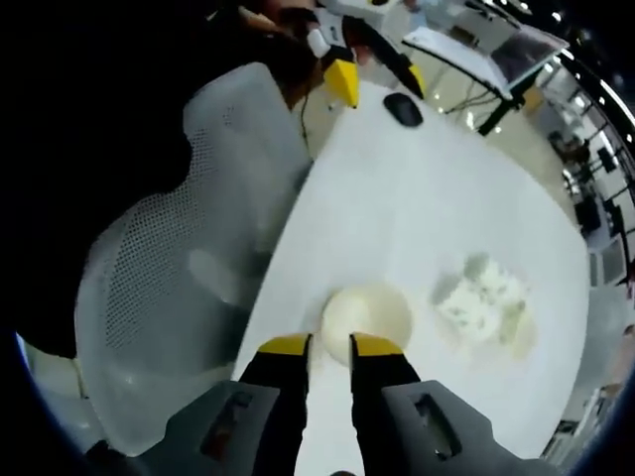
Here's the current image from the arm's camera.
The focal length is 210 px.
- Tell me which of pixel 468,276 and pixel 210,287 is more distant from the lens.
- pixel 468,276
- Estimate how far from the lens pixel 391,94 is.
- approximately 33.0 centimeters
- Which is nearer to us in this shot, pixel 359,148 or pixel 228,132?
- pixel 228,132
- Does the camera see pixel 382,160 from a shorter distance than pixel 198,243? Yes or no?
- no
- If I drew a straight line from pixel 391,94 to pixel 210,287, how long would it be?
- approximately 44.4 centimeters
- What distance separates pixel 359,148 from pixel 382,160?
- approximately 4.0 centimeters
